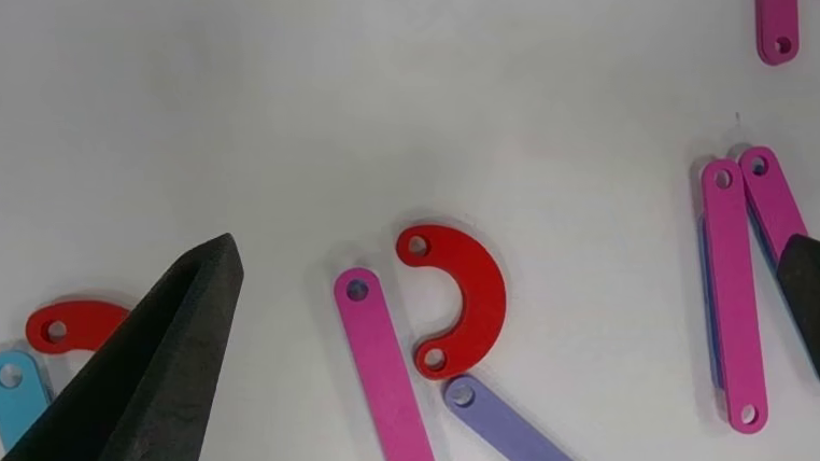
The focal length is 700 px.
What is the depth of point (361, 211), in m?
0.305
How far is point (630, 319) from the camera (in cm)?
32.8
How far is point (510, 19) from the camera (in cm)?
31.5
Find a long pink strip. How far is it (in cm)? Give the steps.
Position in the image: (723, 192)
Opposite edges: (718, 161), (747, 432)
Size in pixels = sqrt((747 - 718)^2 + (432 - 161)^2) = 273 px
True size ≈ 13.0 cm
Depth = focal length * true size / size in pixels = 700 * 13.0 / 273 = 33.3 cm
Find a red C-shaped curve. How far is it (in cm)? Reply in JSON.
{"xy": [441, 248], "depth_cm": 30.6}
